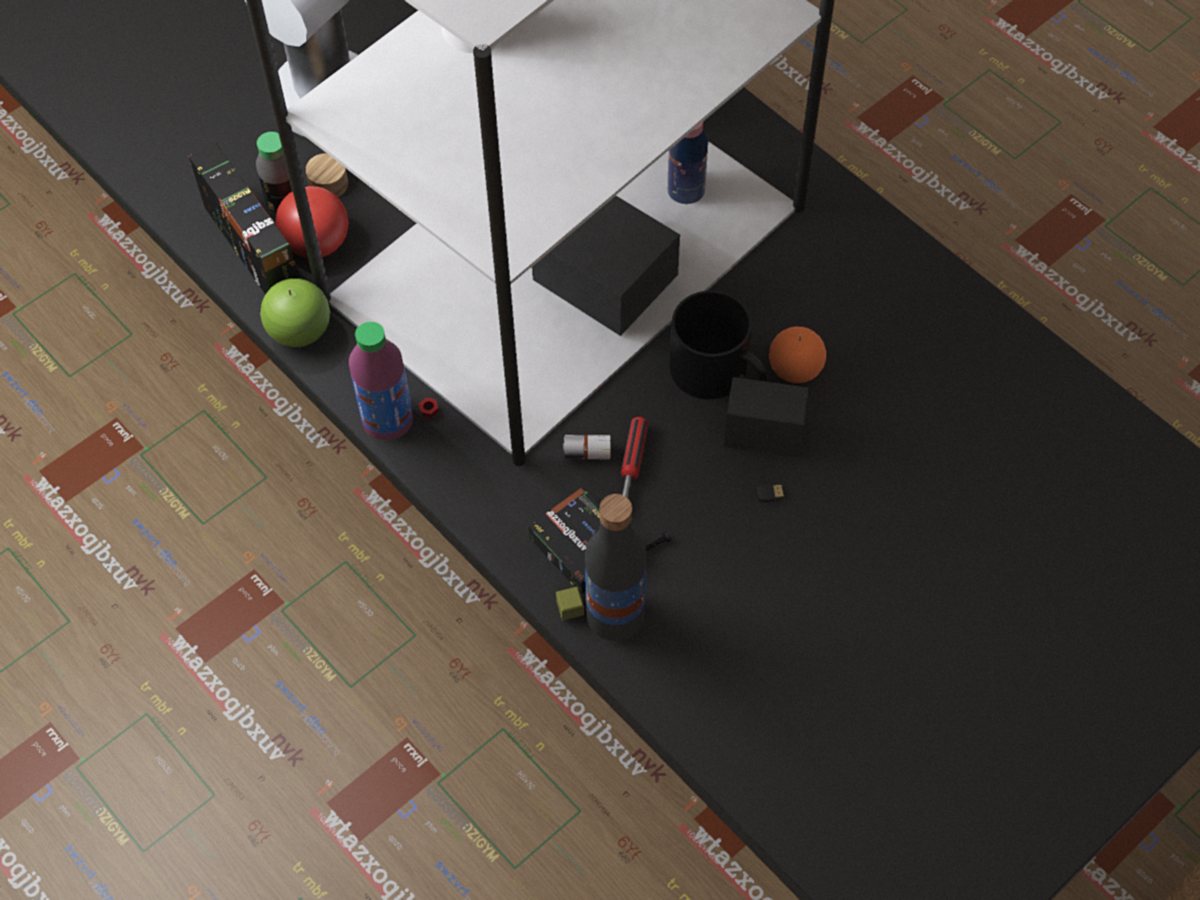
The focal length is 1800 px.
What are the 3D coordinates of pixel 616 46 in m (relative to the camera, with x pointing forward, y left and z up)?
(1.850, -0.017, 0.414)

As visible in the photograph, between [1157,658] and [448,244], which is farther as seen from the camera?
[1157,658]

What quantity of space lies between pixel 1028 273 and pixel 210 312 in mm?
1338

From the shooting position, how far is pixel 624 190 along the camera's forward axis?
84.97 inches

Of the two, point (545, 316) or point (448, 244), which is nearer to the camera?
point (448, 244)

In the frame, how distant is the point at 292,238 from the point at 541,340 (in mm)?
310

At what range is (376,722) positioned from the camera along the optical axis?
256.4cm

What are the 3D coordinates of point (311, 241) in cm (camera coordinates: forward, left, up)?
(197.7, 31.6, 22.9)

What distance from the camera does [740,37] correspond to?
185.5 centimetres

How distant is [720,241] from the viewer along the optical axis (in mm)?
2118

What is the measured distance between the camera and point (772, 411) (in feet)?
6.304

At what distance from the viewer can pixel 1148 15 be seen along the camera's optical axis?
3.247m

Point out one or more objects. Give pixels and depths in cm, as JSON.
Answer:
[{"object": "screwdriver", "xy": [634, 452], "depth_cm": 195.7}, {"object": "bottle", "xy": [615, 573], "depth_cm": 173.9}]

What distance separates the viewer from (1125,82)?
316.7cm

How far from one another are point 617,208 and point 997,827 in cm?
79.4

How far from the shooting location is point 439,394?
6.620ft

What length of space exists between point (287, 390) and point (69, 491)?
14.43 inches

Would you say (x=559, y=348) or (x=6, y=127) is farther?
(x=6, y=127)
